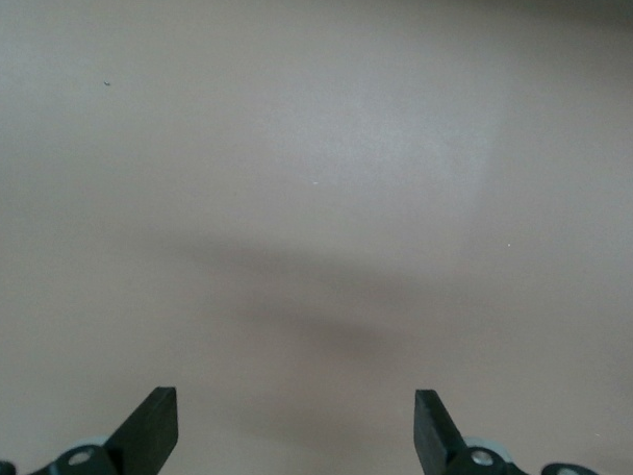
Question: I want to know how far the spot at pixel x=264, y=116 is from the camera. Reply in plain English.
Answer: Seen from the camera, the spot at pixel x=264, y=116 lies at a depth of 52.5 cm.

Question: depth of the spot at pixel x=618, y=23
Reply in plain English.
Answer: From the lens, the spot at pixel x=618, y=23 is about 48.2 cm away.

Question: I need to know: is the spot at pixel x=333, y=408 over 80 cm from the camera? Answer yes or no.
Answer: no

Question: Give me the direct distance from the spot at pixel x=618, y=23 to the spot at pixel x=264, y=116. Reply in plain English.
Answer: Straight-line distance, the spot at pixel x=618, y=23 to the spot at pixel x=264, y=116: 44.4 cm.

